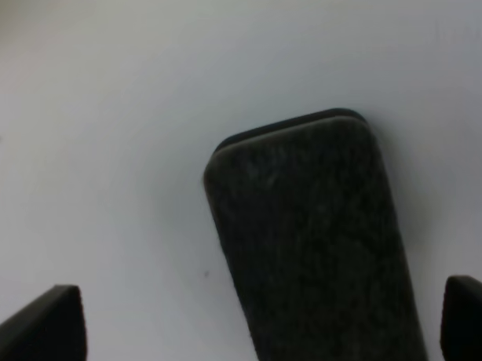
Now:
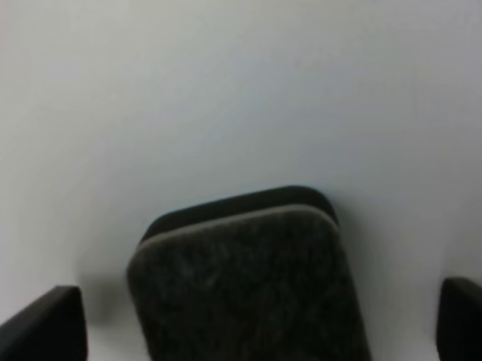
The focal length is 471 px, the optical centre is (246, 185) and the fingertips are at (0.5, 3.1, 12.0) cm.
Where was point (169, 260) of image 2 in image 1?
[238, 164]
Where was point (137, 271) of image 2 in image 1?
[212, 175]
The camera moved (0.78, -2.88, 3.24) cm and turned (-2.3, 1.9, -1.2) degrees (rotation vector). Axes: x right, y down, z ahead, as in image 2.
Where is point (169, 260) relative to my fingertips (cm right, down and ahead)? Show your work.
In image 1: (238, 164)
Lens distortion: small
Without the rotation = (238, 164) rotated by (2.3, -1.9, 1.2) degrees = (223, 145)
Disparity in y = 145 - 260 = -115 px
Pixels from centre = 145 - 185 = -40 px
Depth = (focal length * move down - pixels from centre * move ahead) / disparity = (471 * (-2.88) - (-40) * 3.24) / (-115) = (-1356.48 - (-129.6)) / (-115) = -1226.88 / (-115) = 10.7 cm
Right of the camera = (x - centre x) * depth / focal length = (169 - 246) * 10.7 / 471 = -1.7 cm
Down from the camera = (y - centre y) * depth / focal length = (260 - 185) * 10.7 / 471 = 1.7 cm
Offset = (right, down, depth) - fingertips = (-1.7, 1.7, 10.7) - (0.5, 3.1, 12.0) = (-2.2, -1.4, -1.3) cm
Between the fingers? maybe
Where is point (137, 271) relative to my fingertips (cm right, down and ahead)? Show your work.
In image 1: (212, 175)
Lens distortion: small
Without the rotation = (212, 175) rotated by (2.3, -1.9, 1.2) degrees = (197, 155)
Disparity in y = 155 - 271 = -116 px
Pixels from centre = 155 - 185 = -30 px
Depth = (focal length * move down - pixels from centre * move ahead) / disparity = (471 * (-2.88) - (-30) * 3.24) / (-116) = (-1356.48 - (-97.2)) / (-116) = -1259.28 / (-116) = 10.9 cm
Right of the camera = (x - centre x) * depth / focal length = (137 - 246) * 10.9 / 471 = -2.5 cm
Down from the camera = (y - centre y) * depth / focal length = (271 - 185) * 10.9 / 471 = 2.0 cm
Offset = (right, down, depth) - fingertips = (-2.5, 2.0, 10.9) - (0.5, 3.1, 12.0) = (-3.0, -1.1, -1.1) cm
Between the fingers? maybe
